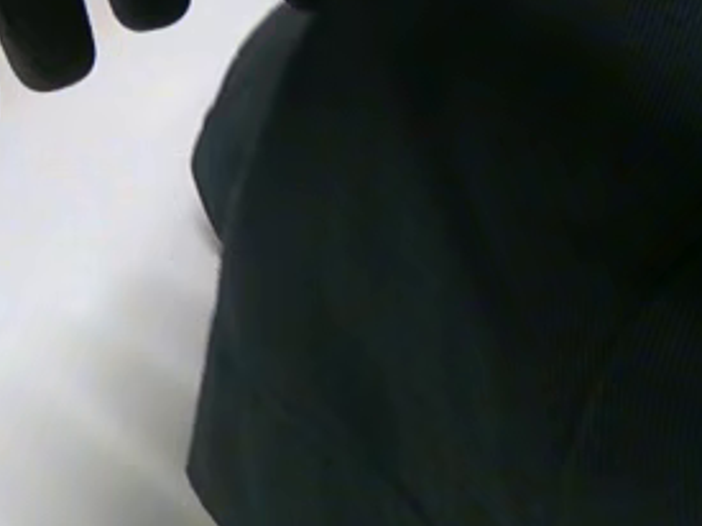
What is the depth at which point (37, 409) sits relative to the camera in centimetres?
27.4

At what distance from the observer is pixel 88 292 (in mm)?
316

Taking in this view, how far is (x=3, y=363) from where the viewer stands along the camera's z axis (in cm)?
29.8

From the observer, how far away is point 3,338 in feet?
1.018

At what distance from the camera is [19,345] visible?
0.303m
